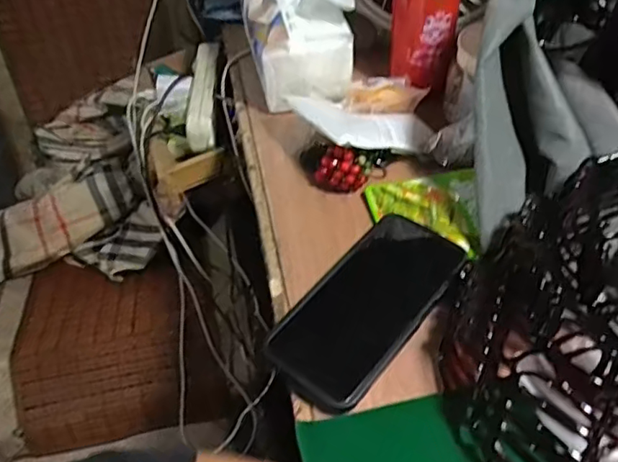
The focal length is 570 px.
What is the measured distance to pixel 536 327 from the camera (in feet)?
1.241

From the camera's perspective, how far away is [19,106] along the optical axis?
3.677 ft

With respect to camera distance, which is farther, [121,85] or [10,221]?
[121,85]

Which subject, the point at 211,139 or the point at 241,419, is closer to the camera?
the point at 211,139

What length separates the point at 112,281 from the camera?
38.27 inches

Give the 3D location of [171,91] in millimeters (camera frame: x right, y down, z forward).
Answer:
(-177, -181, 737)

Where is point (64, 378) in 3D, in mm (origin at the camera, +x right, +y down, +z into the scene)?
(-362, 218, 848)

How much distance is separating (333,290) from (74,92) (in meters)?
0.891

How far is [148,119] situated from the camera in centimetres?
73.9

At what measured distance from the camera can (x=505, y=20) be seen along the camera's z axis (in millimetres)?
438

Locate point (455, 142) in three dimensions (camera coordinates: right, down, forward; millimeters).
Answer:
(129, -79, 503)

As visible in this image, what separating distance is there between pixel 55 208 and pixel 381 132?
0.646 metres

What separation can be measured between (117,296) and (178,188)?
1.078ft

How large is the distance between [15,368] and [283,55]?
0.617 metres

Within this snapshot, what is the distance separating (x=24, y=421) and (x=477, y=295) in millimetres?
735

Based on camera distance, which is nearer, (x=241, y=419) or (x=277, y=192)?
(x=277, y=192)

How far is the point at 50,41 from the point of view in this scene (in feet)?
3.608

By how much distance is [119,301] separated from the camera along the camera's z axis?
0.934 m

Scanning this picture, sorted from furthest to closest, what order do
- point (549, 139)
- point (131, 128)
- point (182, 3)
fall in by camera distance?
point (182, 3) > point (131, 128) > point (549, 139)

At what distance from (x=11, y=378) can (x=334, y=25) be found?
2.231 feet

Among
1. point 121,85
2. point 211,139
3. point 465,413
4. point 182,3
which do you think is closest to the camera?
point 465,413

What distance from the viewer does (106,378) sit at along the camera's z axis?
0.843 meters

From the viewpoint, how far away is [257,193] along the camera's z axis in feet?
1.727
